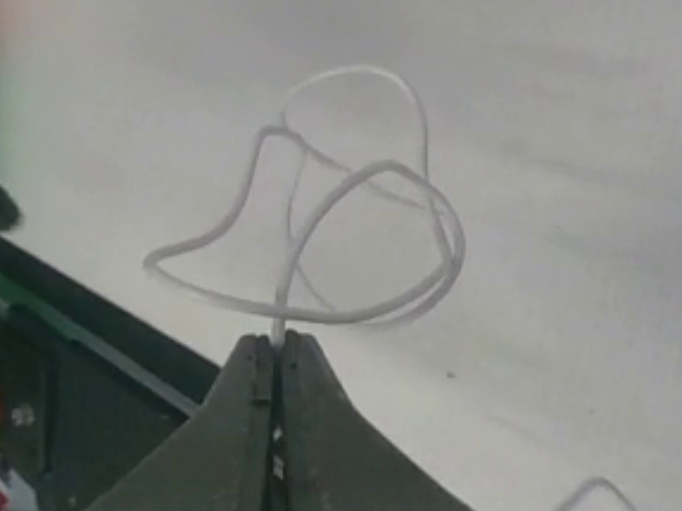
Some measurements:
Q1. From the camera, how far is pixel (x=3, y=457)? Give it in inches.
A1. Approximately 21.1in.

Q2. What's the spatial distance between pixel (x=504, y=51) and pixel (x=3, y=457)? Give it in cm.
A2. Estimated: 40.8cm.

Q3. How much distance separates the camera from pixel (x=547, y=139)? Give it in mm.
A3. 255mm from the camera.

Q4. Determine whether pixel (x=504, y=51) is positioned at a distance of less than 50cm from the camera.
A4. Yes.

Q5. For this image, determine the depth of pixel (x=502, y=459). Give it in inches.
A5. Close to 11.0in.

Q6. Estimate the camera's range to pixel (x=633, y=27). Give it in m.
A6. It's 0.233m away.

